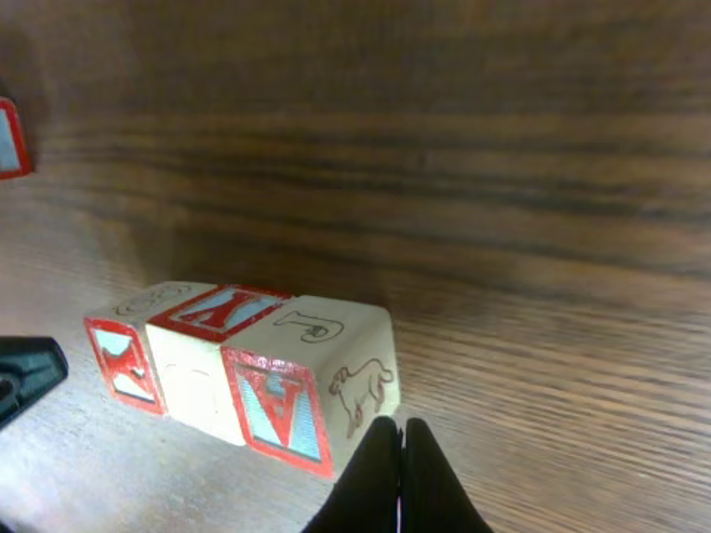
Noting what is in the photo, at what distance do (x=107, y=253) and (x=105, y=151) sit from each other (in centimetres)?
4.3

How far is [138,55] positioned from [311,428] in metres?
0.121

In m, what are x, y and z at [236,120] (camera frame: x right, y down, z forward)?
(-0.032, -0.040, 0.133)

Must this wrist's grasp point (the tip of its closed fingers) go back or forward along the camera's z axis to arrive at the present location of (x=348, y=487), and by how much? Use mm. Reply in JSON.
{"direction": "back", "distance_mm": 29}

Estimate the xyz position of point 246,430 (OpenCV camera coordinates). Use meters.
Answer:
(-0.027, 0.041, 0.122)

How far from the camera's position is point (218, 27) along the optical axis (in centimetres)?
12.7

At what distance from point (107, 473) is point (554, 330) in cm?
27.6

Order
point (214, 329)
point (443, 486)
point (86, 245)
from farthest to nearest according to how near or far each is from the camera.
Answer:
point (86, 245), point (214, 329), point (443, 486)

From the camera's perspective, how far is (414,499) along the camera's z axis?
0.063m

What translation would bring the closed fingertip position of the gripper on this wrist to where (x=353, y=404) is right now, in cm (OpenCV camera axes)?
(-0.8, -0.2, 1.9)

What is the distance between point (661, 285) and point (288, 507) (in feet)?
0.510

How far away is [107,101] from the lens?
0.542 feet

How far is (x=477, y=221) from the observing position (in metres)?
0.102

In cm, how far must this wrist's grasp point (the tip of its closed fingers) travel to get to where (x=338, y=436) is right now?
2.0

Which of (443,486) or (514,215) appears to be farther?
(514,215)

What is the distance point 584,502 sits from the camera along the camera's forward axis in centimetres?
10.9

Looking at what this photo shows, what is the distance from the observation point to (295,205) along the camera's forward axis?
0.429ft

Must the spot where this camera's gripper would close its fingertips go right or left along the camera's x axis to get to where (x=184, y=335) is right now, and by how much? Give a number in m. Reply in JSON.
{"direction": "left", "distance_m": 0.051}

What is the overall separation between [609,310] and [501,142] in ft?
0.131

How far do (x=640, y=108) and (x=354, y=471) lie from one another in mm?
75

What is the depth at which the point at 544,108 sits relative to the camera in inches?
3.43

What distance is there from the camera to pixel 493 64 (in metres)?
0.090

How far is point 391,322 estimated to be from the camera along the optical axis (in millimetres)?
124

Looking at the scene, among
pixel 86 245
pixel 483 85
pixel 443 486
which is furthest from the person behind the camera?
pixel 86 245

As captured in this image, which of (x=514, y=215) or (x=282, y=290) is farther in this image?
(x=282, y=290)

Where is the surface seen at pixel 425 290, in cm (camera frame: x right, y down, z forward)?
(1.7, 0.6, 11.5)
